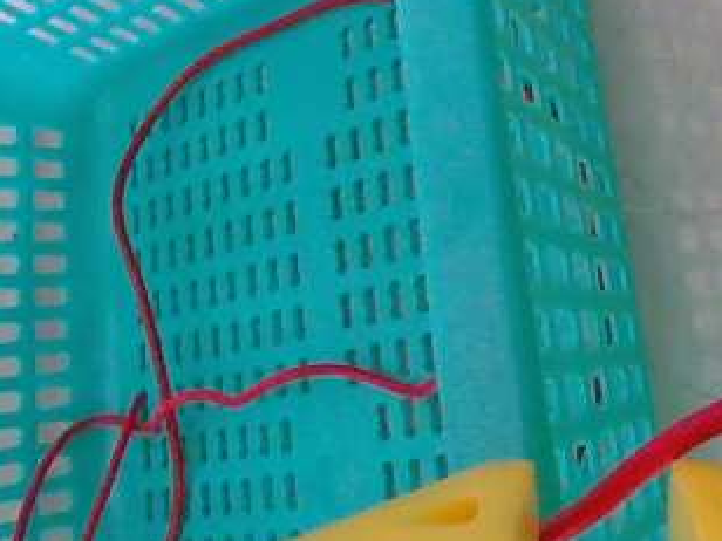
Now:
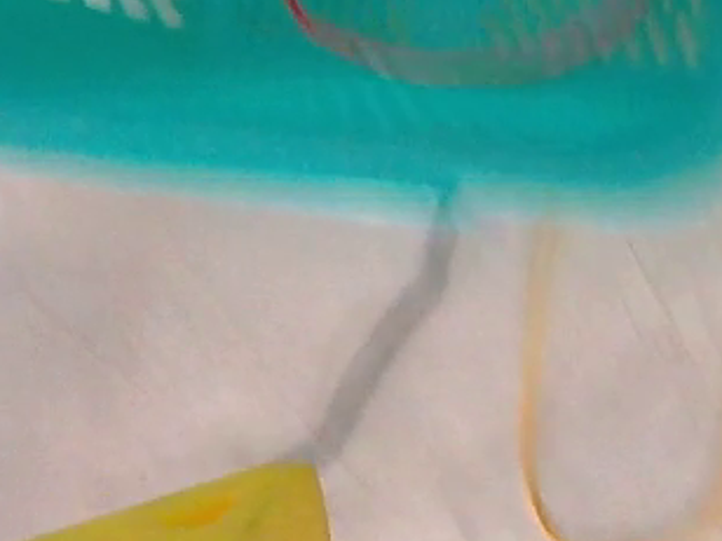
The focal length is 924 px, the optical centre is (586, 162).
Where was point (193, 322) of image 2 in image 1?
out of view
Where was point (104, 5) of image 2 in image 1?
out of view
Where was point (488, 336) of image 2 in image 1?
out of view
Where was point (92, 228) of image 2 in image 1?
out of view
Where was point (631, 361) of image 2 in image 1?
out of view
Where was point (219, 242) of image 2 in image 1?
out of view
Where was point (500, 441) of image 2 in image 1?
out of view
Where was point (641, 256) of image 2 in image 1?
out of view
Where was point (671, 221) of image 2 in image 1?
out of view
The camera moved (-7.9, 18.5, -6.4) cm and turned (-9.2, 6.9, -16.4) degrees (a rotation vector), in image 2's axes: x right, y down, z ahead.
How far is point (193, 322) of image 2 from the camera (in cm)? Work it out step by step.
In image 1: out of view, so can't triangulate
Estimated depth ≈ 32.9 cm
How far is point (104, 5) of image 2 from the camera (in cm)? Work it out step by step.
In image 1: out of view, so can't triangulate
Estimated depth ≈ 30.5 cm
